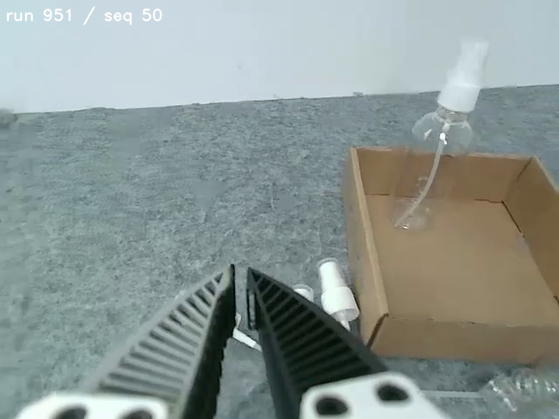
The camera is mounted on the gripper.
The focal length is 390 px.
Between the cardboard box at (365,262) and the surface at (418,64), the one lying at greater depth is the surface at (418,64).
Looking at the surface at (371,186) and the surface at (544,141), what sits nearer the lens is the surface at (371,186).
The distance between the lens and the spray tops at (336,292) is twenty-six centimetres.
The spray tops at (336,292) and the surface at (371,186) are thirteen centimetres apart.
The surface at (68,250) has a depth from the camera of thirty-one centimetres.
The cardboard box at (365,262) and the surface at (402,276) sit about six centimetres from each other.
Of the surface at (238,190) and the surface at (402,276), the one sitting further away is the surface at (238,190).
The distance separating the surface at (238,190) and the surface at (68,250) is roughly fifteen centimetres.
